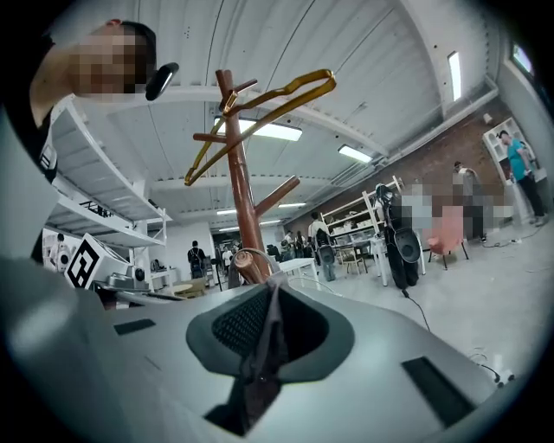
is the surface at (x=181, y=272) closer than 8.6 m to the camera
yes
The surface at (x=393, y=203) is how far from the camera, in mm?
1382 mm
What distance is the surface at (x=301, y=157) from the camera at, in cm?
284.1 cm
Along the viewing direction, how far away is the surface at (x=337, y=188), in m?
4.506 m
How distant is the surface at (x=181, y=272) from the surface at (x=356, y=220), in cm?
634.0 cm
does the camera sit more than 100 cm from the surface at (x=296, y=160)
yes
